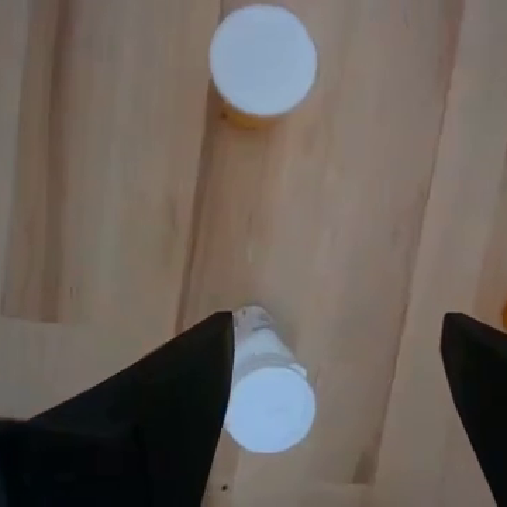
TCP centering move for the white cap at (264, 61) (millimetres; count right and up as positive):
-26, 68
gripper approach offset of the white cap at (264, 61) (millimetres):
105
